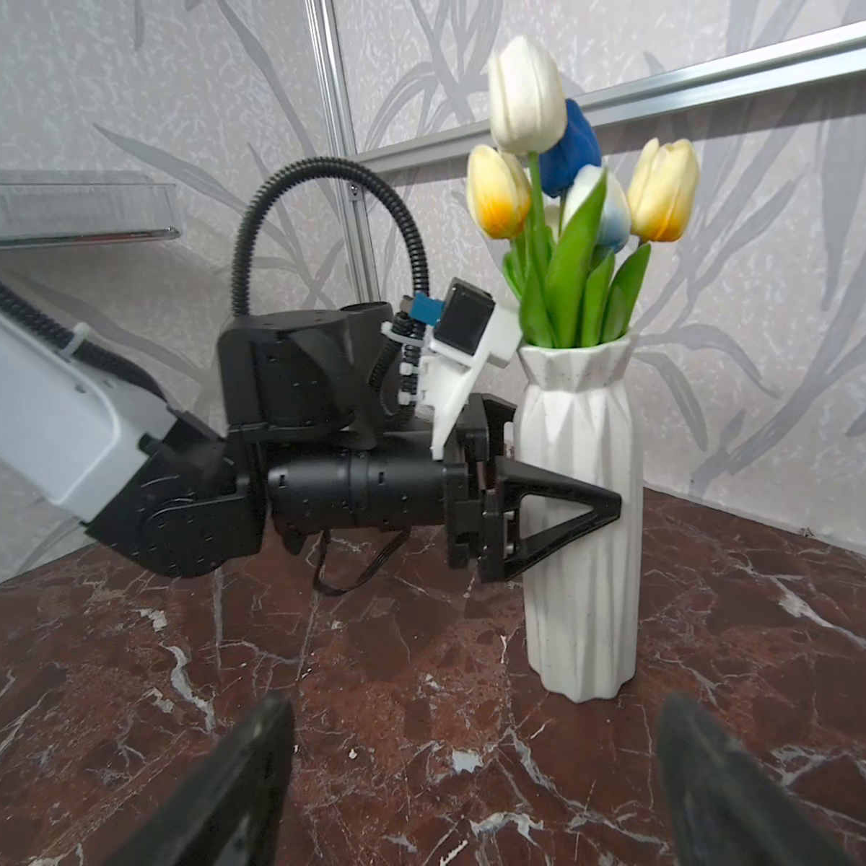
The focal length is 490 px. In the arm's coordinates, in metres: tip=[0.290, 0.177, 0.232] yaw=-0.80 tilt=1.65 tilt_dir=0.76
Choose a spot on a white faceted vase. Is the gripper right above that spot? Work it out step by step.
White faceted vase: pixel (582, 614)
Where the gripper would land: below the image
Gap right in the image ≈ 0.062 m
Gap up in the image ≈ 0.181 m
Image right, in the arm's axes = (cos(yaw), sin(yaw)) = (cos(-0.80), sin(-0.80)) = (0.697, -0.717)
Image up, in the arm's axes = (-sin(yaw), cos(yaw)) = (0.717, 0.697)
Move = gap right · image right + gap up · image up = 0.062 · (0.697, -0.717) + 0.181 · (0.717, 0.697) = (0.173, 0.082) m
Goal = tip + move = (0.290, 0.177) + (0.173, 0.082) = (0.463, 0.259) m
Length of the move = √(0.173² + 0.082²) = 0.191 m
Lined up (within 0.02 m)? 0.191 ≥ 0.02, so no
